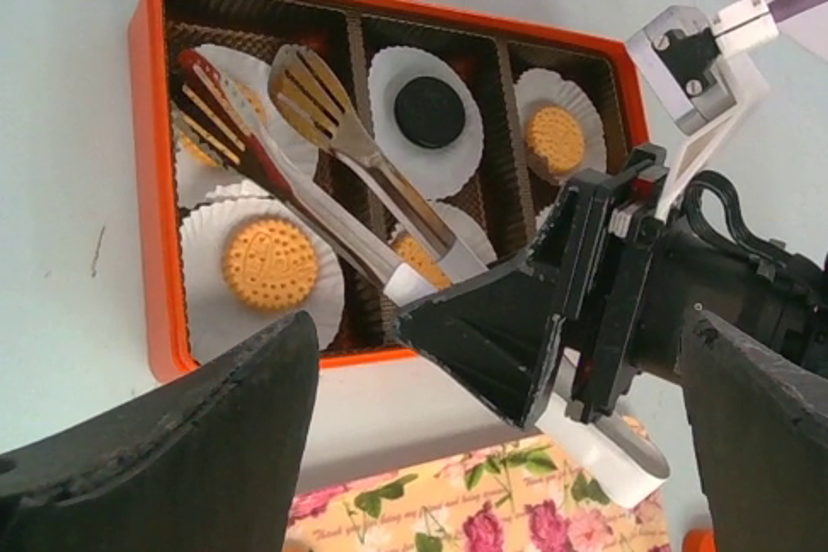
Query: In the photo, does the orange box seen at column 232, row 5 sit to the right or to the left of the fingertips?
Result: Left.
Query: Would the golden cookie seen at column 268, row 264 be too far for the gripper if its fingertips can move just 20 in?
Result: No.
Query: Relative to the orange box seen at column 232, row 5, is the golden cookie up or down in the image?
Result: Down.
